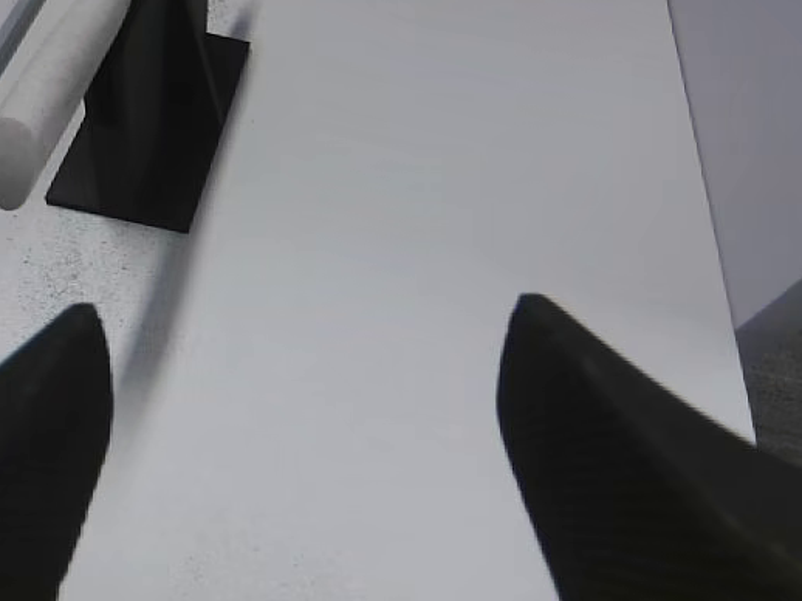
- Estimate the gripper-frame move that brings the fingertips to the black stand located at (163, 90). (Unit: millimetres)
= 74 left, 42 down, 297 forward
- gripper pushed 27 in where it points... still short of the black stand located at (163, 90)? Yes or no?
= no
